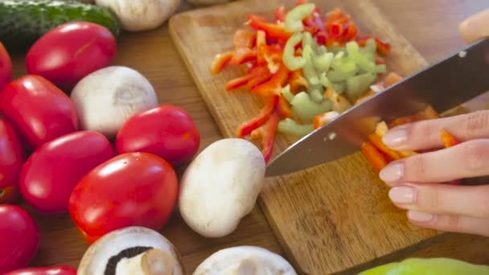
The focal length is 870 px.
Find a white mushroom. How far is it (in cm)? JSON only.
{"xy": [221, 186], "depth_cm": 50.7}
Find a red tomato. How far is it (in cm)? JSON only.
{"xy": [125, 195], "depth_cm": 49.1}
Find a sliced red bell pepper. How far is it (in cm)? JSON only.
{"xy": [267, 136], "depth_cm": 57.6}
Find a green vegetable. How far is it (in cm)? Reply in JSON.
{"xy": [308, 106], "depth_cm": 58.8}
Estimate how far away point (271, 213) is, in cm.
53.4
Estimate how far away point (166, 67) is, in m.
0.633
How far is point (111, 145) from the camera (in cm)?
54.9
